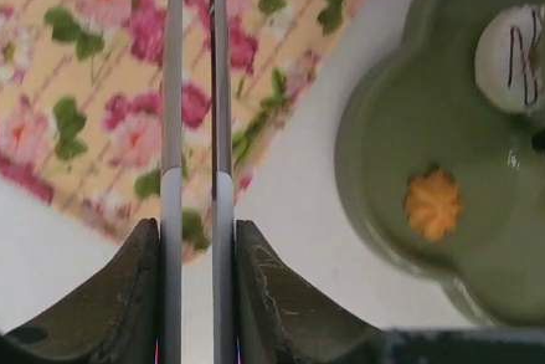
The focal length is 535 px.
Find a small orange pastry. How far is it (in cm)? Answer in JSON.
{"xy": [433, 204], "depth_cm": 35.2}
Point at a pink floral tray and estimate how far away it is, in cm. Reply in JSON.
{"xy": [49, 30], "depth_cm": 30.3}
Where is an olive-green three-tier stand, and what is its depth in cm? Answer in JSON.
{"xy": [390, 104], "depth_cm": 34.7}
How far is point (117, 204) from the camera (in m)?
0.315
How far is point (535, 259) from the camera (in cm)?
37.5
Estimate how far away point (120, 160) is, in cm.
31.4
